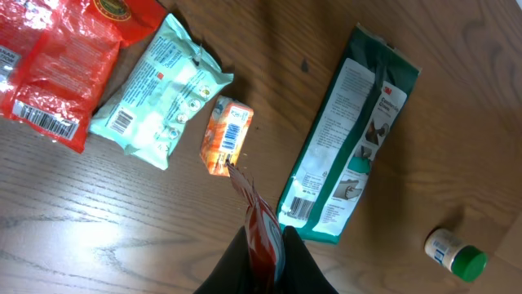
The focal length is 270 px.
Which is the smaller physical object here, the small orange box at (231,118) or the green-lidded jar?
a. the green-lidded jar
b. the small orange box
b
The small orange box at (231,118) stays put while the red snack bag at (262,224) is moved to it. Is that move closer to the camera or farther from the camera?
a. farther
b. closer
a
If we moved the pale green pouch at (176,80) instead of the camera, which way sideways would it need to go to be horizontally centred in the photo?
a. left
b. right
b
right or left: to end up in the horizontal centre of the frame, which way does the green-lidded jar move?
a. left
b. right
a
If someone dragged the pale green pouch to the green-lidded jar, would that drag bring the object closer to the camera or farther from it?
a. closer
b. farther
b
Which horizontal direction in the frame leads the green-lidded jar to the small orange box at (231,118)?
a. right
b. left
b
